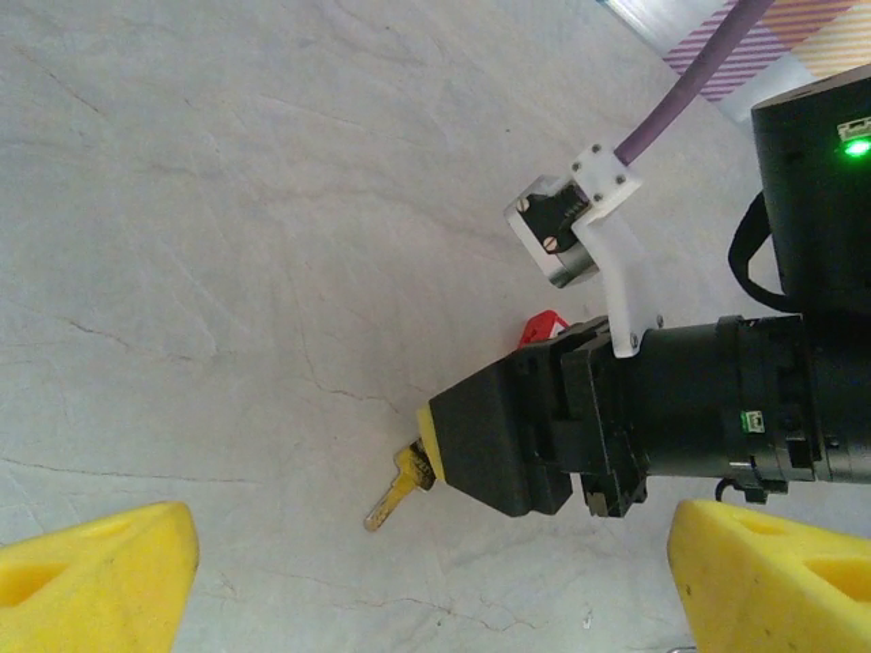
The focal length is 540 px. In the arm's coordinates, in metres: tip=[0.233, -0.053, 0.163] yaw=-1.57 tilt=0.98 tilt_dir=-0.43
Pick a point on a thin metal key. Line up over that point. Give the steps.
Thin metal key: pixel (415, 475)
Spot straight below the gripper: (229, 545)
Offset right in the picture: about 0.083 m
Offset up in the picture: about 0.032 m
Picture right, in the arm's axes = (cos(yaw), sin(yaw)) = (cos(-1.57), sin(-1.57)) = (0.001, -1.000)
Picture up, in the arm's axes = (-sin(yaw), cos(yaw)) = (1.000, 0.001)
Move = offset right * picture right + offset up * picture up = 0.083 * (0.001, -1.000) + 0.032 * (1.000, 0.001) = (0.032, -0.083) m
Target = tip + move = (0.233, -0.053) + (0.032, -0.083) = (0.265, -0.136) m
Length of the move = sqrt(0.032^2 + (-0.083)^2) = 0.089 m
Already lined up (within 0.02 m)? 0.089 >= 0.02, so no
